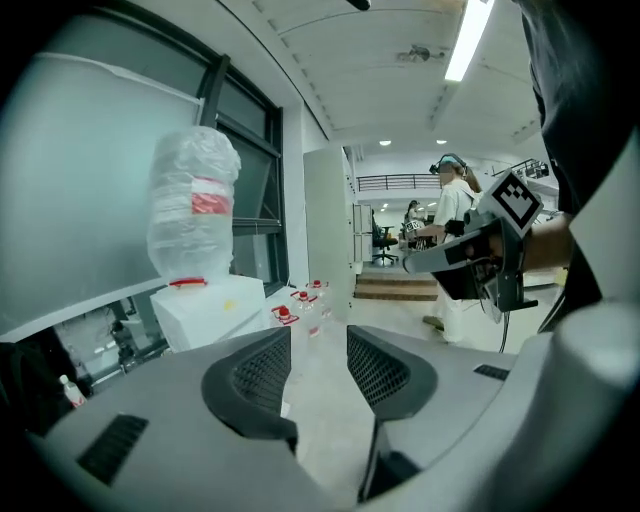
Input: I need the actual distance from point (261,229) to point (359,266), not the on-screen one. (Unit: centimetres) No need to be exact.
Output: ~188 centimetres
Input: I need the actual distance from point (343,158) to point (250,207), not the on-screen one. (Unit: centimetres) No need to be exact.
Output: ~115 centimetres
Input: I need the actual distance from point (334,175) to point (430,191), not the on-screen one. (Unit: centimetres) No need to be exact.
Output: ~519 centimetres
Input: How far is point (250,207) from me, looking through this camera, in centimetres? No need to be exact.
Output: ~149 centimetres
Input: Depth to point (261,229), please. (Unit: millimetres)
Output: ~1409 millimetres
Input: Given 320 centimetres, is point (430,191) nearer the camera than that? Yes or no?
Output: no
